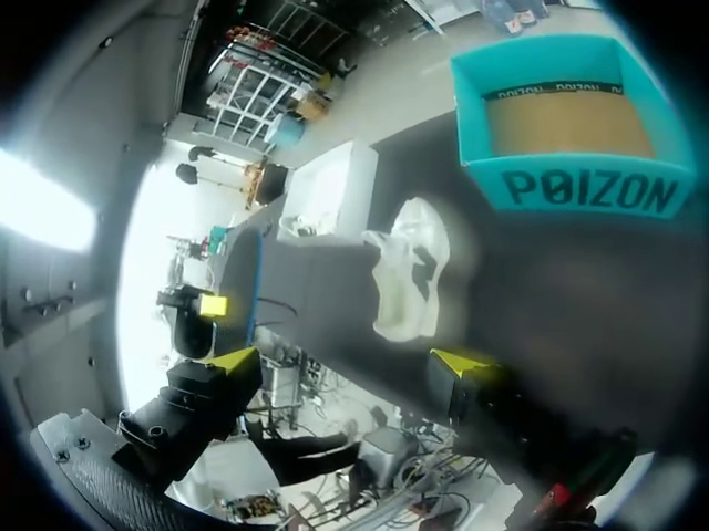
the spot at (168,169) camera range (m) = 3.316
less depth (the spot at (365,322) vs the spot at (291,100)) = spot at (365,322)
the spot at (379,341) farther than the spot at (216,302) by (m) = 0.281
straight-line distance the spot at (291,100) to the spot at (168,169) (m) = 2.734
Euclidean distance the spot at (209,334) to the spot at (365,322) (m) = 0.367
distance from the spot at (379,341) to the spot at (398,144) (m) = 0.526
